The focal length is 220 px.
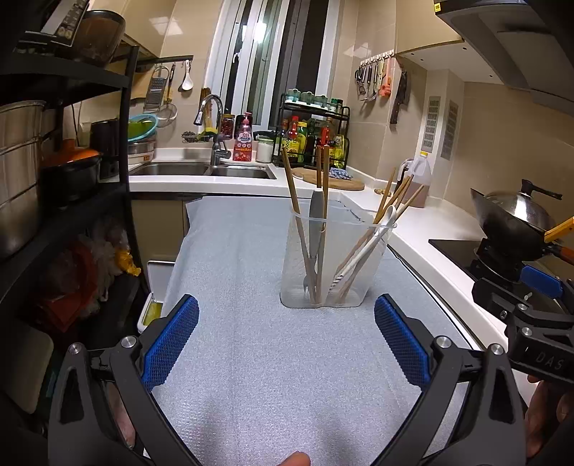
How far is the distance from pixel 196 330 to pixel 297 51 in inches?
60.48

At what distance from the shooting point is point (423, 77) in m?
0.734

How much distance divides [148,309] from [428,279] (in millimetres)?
975

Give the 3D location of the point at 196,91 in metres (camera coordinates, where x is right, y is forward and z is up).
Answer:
(-0.520, 0.993, 0.813)

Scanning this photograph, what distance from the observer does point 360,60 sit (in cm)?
96.8

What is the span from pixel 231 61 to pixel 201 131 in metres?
0.519

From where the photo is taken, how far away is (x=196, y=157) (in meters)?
1.162

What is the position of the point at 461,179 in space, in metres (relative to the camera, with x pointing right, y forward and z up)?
(0.833, 0.784, 0.256)

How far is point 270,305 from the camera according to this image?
1.071 ft

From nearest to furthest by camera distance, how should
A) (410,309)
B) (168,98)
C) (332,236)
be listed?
(332,236), (410,309), (168,98)

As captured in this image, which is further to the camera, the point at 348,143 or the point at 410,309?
the point at 348,143

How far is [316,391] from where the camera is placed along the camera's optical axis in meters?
0.202

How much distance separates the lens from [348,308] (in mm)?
340

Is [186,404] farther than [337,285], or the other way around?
[337,285]

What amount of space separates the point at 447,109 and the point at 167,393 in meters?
1.271

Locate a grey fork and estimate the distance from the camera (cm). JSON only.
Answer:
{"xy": [316, 229], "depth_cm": 27.0}

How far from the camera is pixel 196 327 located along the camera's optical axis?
260 mm

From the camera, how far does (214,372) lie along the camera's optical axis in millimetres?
206
